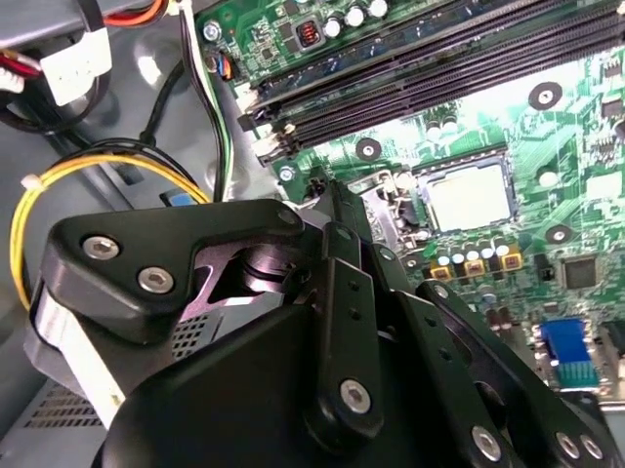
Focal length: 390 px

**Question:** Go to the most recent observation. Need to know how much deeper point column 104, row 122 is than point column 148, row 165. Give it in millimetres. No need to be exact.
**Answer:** Roughly 52 millimetres farther from the camera.

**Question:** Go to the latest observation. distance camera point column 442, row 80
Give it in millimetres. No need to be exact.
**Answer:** It's 154 millimetres away.

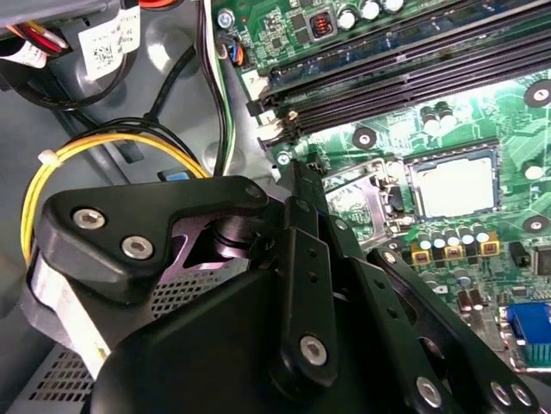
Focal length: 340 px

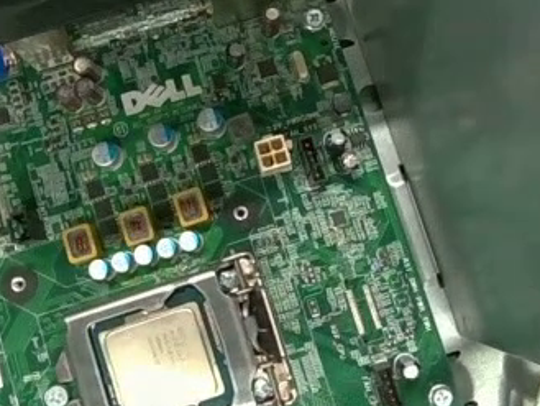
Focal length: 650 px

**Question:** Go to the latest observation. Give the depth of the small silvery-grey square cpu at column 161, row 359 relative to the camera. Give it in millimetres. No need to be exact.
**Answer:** 206 millimetres, roughly.

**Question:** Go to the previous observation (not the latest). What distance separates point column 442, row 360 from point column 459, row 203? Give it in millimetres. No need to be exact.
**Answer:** It's about 104 millimetres.

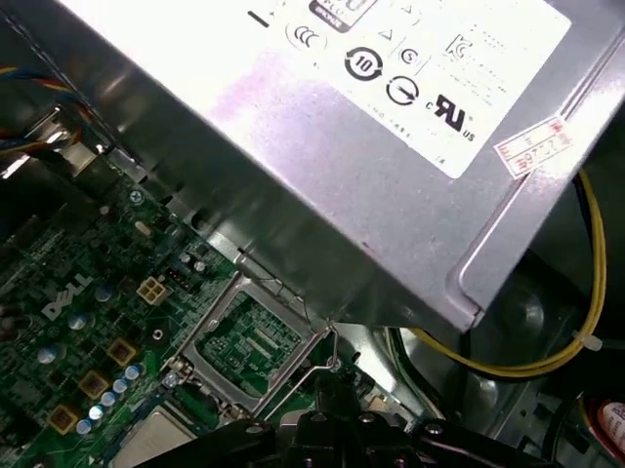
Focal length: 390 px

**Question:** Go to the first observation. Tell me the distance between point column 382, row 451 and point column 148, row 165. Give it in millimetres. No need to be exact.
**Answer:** The distance is about 142 millimetres.

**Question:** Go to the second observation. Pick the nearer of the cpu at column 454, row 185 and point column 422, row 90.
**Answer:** Point column 422, row 90, I think.

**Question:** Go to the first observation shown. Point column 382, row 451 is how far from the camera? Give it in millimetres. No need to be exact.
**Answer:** Point column 382, row 451 sits about 65 millimetres away.

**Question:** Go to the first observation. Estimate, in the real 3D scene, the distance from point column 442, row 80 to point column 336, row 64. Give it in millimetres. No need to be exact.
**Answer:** approx 45 millimetres

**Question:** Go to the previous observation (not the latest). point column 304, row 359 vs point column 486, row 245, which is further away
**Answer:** Point column 304, row 359, by depth.

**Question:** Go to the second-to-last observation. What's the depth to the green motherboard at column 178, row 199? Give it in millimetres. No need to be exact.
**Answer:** It's roughly 209 millimetres from the lens.

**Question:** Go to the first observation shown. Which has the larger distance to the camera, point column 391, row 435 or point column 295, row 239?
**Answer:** Point column 295, row 239 is further away.

